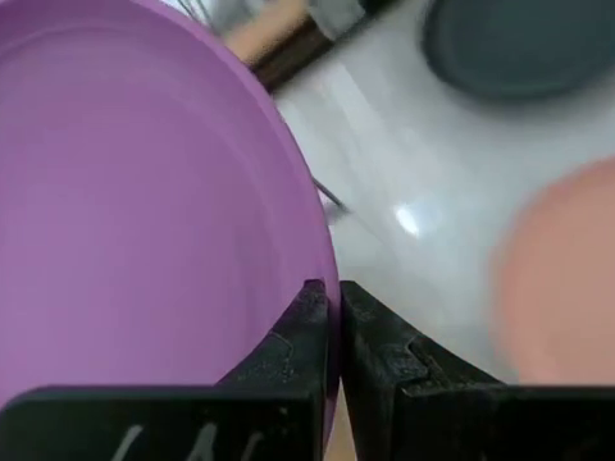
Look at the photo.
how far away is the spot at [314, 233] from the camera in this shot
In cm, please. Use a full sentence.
From the viewpoint of this photo, the spot at [314, 233] is 11 centimeters away.
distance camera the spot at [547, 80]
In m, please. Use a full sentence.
The range from the camera to the spot at [547, 80] is 0.33 meters.
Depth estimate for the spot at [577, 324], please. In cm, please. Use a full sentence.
The camera sees the spot at [577, 324] at a depth of 27 centimeters.
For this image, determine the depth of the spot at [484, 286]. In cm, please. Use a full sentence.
The distance between the lens and the spot at [484, 286] is 31 centimeters.
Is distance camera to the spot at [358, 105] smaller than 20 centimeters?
No
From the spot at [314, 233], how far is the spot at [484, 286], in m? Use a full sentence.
The spot at [484, 286] lies at a distance from the spot at [314, 233] of about 0.25 meters.
